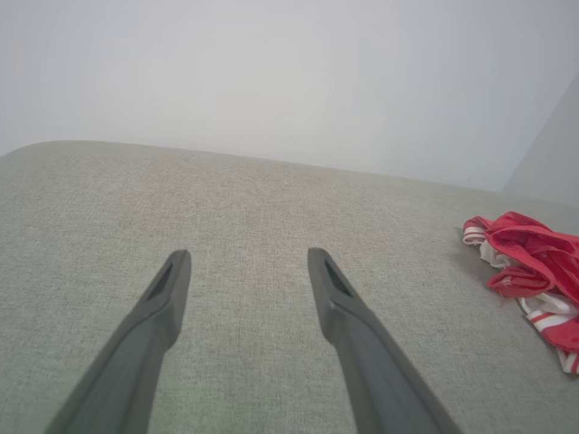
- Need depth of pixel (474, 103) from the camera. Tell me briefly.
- In this image, the depth of pixel (474, 103) is roughly 651 mm.
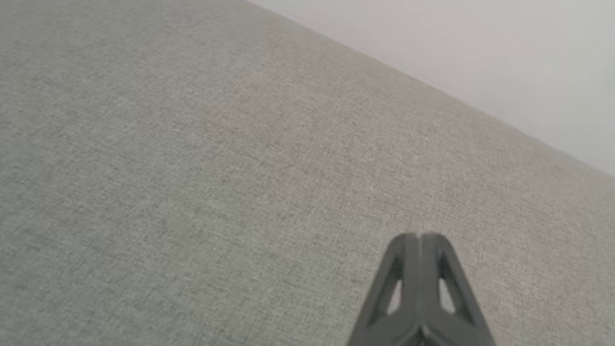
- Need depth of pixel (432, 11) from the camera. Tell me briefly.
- In this image, the depth of pixel (432, 11) is roughly 612 mm.
